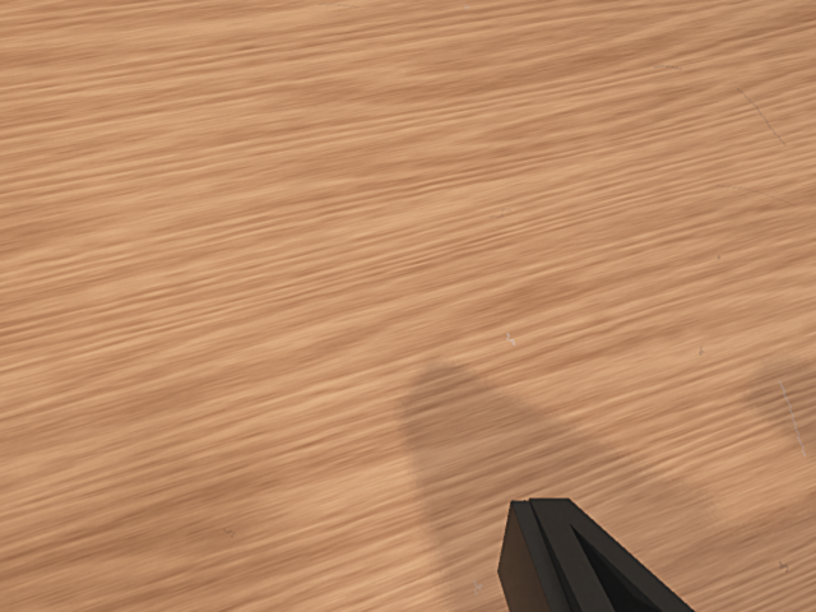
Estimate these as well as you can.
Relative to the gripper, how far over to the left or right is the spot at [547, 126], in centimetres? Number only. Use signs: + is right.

+9.9

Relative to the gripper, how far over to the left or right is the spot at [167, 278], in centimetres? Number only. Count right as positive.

-2.5

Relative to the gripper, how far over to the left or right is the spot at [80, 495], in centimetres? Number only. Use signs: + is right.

-4.5

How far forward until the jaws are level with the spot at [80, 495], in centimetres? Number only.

8.3

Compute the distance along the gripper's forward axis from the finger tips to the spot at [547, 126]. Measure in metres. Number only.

0.190

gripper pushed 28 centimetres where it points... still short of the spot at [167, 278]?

No

